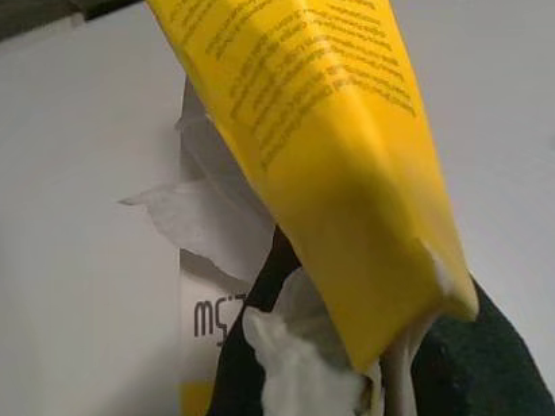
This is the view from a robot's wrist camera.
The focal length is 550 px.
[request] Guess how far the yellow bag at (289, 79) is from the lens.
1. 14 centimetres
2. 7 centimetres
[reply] 2
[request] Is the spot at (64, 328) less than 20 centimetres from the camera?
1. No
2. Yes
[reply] 1
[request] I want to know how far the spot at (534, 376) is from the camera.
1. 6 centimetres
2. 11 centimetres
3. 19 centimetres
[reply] 1
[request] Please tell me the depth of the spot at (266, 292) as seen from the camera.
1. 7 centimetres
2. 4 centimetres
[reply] 1
